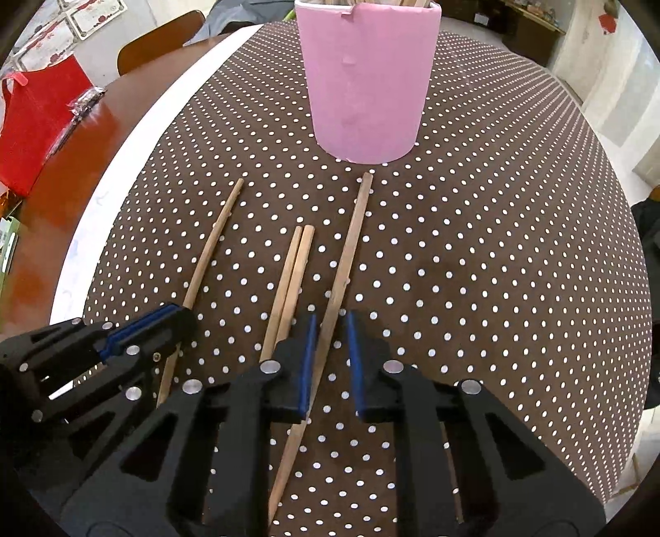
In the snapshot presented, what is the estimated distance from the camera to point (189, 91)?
23.8 cm

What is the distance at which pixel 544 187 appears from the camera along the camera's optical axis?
157 mm

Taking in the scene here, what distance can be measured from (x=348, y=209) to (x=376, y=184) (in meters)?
0.03

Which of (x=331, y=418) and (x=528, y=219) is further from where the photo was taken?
(x=528, y=219)

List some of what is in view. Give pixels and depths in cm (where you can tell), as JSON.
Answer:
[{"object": "dotted table", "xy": [495, 247], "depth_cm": 14.1}, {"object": "pink holder", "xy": [365, 83]}]

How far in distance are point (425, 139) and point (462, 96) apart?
0.329ft

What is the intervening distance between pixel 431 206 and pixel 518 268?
7.4cm

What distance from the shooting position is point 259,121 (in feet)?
0.65

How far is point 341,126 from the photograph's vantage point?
0.436ft

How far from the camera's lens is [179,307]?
0.13 metres

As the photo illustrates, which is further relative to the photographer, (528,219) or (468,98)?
(468,98)

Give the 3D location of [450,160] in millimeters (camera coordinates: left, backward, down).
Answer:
(-90, -168, -71)

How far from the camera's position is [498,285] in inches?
5.18

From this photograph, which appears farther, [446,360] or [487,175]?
[487,175]

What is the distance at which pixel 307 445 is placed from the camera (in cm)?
10.7

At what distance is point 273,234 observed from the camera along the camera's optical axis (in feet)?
0.50

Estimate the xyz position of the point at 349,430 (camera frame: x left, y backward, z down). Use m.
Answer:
(-0.010, -0.109, 0.090)

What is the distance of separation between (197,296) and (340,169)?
0.411 ft
